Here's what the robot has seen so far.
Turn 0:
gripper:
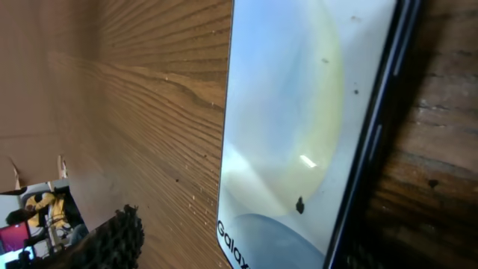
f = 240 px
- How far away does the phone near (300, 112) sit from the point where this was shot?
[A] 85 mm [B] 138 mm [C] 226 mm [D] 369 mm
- A
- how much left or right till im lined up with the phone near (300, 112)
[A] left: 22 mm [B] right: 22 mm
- B
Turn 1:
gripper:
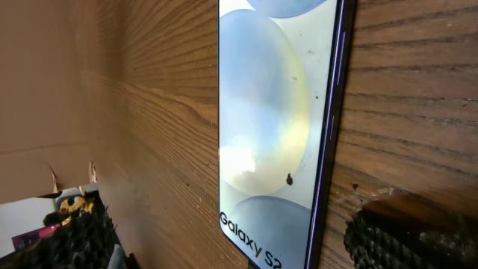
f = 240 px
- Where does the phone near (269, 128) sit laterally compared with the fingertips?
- right: 16 mm
